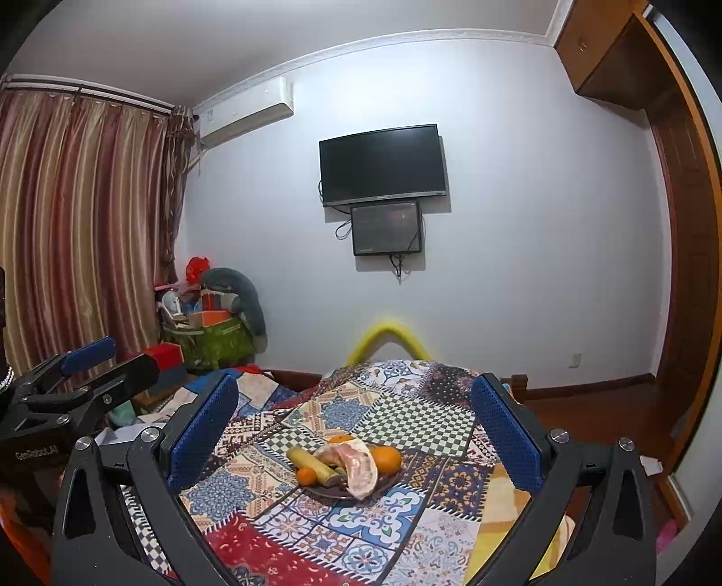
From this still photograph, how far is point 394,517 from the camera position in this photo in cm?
33.2

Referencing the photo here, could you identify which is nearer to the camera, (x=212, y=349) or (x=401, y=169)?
(x=401, y=169)

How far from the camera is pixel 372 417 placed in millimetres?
666

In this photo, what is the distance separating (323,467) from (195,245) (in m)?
2.20

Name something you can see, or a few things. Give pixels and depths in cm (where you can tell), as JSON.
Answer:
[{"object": "banana", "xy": [312, 462], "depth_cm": 44.0}, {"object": "curtain", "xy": [81, 225]}, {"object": "yellow foam arch", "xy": [388, 328], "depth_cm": 166.4}, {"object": "patchwork cloth", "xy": [406, 419], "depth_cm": 64.0}]

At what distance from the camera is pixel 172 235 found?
6.262 feet

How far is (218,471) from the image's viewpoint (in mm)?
424

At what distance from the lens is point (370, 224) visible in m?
1.54

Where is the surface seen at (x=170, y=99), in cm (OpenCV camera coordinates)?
(-156.5, -171.0, 154.1)

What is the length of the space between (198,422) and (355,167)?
164.1 cm

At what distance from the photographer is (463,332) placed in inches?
61.38

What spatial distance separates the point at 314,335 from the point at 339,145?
123.4cm

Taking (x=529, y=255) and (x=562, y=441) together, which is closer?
(x=562, y=441)

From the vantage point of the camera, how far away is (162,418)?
2.642 ft

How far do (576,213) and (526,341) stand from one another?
0.85m

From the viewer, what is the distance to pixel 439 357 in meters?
1.63

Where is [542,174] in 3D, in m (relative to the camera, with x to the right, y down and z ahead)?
(1.112, -0.729, 1.240)

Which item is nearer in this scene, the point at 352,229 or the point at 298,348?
the point at 352,229
